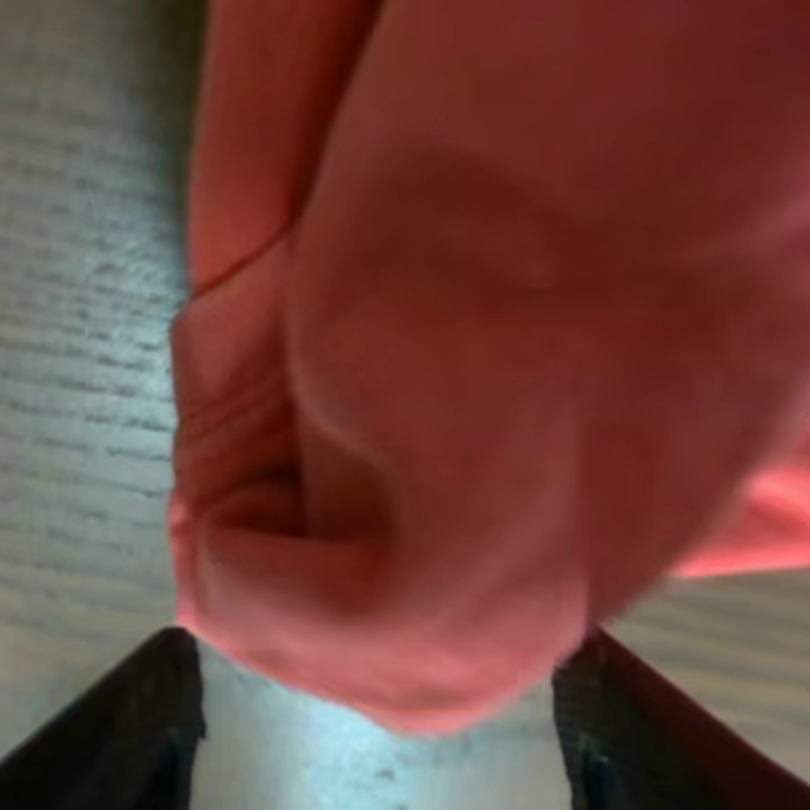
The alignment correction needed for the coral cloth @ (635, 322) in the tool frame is 3.0 centimetres right and 4.4 centimetres up.
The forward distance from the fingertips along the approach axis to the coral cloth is 0.7 centimetres.
